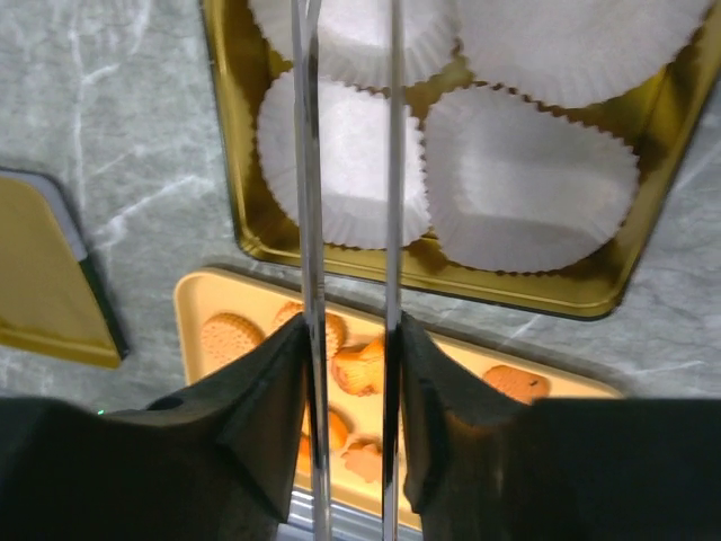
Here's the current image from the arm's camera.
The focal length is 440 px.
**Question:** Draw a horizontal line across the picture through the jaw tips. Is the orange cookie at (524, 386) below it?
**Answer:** Yes.

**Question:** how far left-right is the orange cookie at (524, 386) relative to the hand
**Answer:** 100 mm to the right.

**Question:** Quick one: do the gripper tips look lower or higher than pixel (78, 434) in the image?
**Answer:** Higher.

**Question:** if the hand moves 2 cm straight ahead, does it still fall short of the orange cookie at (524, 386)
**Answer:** yes

